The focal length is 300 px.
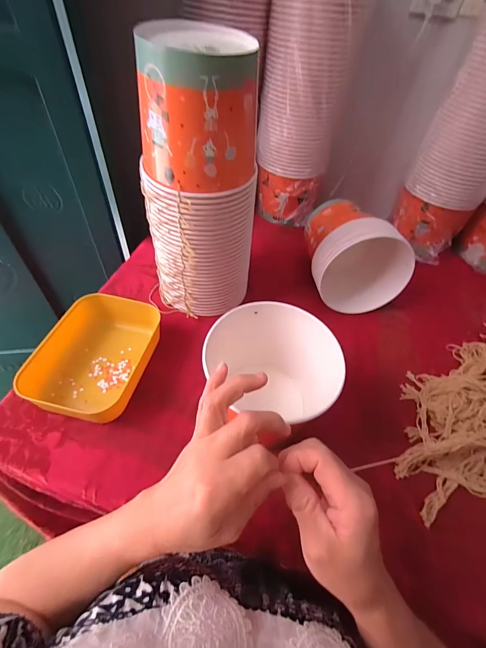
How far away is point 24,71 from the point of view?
43.3 centimetres

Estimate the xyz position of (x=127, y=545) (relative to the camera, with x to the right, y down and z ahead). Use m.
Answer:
(-0.093, 0.178, 0.239)

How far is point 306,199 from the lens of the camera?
71.5 cm

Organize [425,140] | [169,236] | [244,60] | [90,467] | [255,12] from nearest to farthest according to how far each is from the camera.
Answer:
[244,60], [90,467], [169,236], [255,12], [425,140]

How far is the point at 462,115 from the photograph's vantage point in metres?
0.530

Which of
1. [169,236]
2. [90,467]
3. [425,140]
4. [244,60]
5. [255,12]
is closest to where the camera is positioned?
[244,60]

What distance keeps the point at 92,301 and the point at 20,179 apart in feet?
0.962

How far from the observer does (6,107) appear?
470 mm

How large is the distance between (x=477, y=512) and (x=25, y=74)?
33.86 inches

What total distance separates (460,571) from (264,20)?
0.883m

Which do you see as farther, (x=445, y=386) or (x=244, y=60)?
(x=445, y=386)

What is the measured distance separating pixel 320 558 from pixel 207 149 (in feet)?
1.319

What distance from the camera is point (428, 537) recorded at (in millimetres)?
353

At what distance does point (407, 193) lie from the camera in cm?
68.3

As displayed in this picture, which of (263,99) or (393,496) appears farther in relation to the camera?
(263,99)

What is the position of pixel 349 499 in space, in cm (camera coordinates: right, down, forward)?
(7.7, 12.7, 21.5)

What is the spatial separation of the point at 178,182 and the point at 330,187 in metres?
0.554

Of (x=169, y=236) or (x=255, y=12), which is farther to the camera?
(x=255, y=12)

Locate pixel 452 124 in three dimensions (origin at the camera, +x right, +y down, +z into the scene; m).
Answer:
(0.385, -0.367, 0.546)

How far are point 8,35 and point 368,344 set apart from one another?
27.45 inches

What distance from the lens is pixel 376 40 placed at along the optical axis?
598 millimetres

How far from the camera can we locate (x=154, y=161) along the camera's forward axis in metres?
0.375

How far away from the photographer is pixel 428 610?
32.3cm
